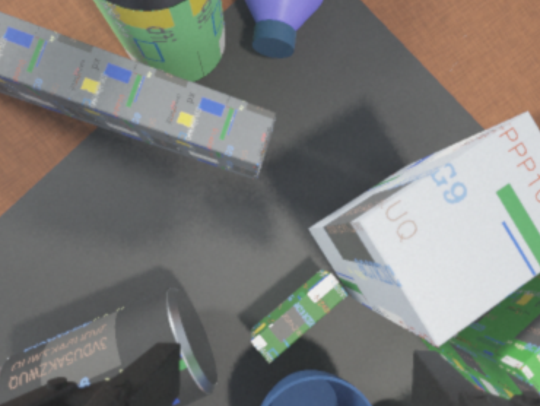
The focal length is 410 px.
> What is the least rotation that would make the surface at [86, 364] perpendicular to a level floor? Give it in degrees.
63 degrees
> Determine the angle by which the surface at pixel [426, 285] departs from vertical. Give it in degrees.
90 degrees
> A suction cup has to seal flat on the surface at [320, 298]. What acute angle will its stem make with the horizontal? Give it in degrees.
89 degrees
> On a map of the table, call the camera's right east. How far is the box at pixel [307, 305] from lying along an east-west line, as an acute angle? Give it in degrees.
39 degrees
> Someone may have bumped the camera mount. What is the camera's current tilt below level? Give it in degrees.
84 degrees
